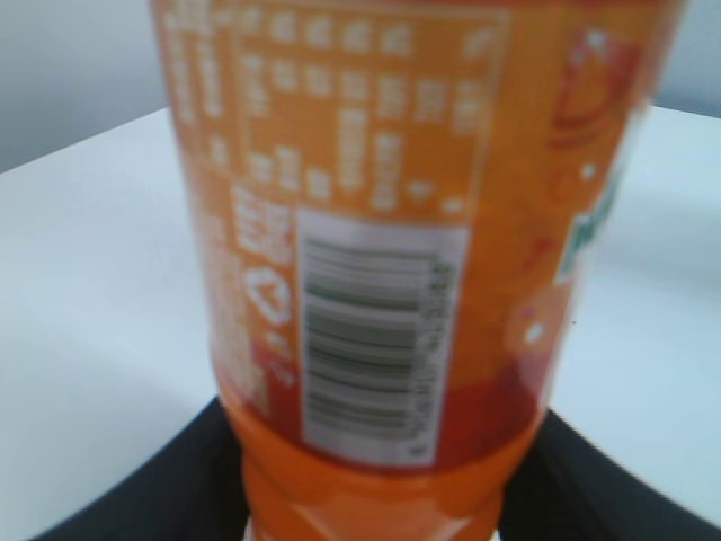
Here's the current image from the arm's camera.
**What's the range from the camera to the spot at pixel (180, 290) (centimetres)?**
approx. 28.4cm

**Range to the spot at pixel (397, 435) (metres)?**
approx. 0.063m

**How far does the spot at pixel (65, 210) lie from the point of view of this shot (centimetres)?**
approx. 33.7cm

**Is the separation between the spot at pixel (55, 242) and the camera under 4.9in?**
no

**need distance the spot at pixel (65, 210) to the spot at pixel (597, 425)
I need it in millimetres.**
approx. 311mm

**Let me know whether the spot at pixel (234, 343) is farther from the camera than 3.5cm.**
yes

